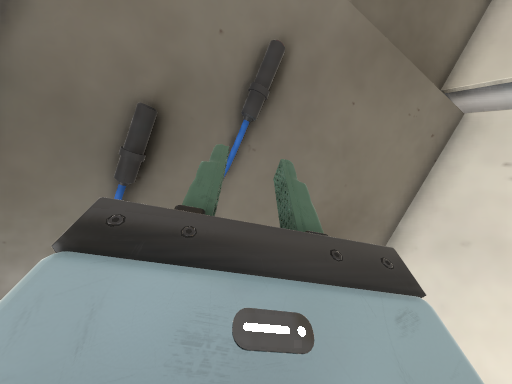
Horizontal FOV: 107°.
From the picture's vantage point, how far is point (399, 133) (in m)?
0.295

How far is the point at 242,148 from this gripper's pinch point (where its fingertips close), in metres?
0.093

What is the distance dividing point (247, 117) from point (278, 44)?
7.8 cm

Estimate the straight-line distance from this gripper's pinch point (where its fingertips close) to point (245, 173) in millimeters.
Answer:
97

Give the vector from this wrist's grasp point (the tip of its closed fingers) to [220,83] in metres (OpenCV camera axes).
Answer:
(-0.037, -0.098, 0.060)

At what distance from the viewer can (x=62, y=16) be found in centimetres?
16.5

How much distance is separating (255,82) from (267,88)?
1.4 centimetres

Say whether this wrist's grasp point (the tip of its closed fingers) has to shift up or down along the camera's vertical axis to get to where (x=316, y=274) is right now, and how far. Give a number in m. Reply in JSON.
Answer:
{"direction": "down", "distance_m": 0.048}

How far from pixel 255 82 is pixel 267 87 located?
14mm

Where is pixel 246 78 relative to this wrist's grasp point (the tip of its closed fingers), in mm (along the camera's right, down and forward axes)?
(-8, -106, 65)

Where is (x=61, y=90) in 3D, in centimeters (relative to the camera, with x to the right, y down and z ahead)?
(-18.2, -9.5, 17.8)

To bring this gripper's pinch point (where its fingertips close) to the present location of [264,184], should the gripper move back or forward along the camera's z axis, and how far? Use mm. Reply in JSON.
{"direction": "forward", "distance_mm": 108}

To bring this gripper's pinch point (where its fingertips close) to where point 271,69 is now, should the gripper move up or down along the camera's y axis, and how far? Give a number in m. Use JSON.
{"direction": "up", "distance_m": 0.107}

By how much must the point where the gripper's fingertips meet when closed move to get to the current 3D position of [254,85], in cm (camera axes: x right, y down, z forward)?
(0.1, -9.1, 5.2)

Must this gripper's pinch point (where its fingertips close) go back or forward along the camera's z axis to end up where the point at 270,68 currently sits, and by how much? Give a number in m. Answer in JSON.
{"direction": "forward", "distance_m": 0.050}

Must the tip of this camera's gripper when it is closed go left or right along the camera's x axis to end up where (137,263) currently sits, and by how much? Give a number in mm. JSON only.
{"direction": "left", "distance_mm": 27}

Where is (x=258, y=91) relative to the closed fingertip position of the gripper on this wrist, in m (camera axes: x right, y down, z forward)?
(0.005, -0.084, 0.052)

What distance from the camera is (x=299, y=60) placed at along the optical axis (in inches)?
8.90

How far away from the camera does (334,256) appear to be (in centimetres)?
6.6

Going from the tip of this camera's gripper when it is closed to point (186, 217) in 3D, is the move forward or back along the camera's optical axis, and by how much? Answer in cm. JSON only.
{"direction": "back", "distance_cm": 8.8}
